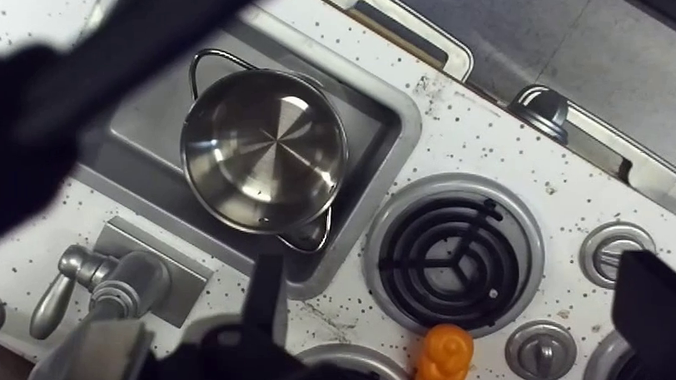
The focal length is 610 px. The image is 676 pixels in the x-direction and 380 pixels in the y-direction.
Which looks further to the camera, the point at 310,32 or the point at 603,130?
the point at 603,130

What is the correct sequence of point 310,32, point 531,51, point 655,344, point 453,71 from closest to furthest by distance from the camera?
point 655,344
point 310,32
point 453,71
point 531,51

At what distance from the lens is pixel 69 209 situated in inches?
19.71

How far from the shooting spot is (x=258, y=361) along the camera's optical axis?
0.343ft

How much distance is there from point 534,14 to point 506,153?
64.1cm

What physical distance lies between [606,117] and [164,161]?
801mm

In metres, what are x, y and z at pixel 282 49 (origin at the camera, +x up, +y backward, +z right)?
(0.105, -0.461, -0.041)

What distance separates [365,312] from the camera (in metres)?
0.494

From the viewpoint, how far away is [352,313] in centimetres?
49.5

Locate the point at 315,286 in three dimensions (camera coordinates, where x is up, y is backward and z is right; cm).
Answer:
(-7.8, -48.9, -1.8)

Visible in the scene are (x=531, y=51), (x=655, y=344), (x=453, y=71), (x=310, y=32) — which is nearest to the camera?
(x=655, y=344)

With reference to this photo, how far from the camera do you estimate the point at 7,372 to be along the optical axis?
50.7 cm

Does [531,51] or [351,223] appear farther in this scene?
[531,51]

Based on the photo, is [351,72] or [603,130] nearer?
[351,72]

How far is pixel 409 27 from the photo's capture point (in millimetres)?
581

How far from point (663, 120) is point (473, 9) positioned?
37.2 cm

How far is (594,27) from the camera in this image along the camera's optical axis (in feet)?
3.280

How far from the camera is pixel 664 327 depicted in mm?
137

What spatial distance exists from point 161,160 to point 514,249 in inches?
11.45

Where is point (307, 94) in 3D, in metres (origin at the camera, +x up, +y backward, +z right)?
(0.072, -0.463, -0.023)

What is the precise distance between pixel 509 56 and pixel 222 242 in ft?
2.321

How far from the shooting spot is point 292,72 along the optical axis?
467mm

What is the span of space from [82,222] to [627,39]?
88.7cm
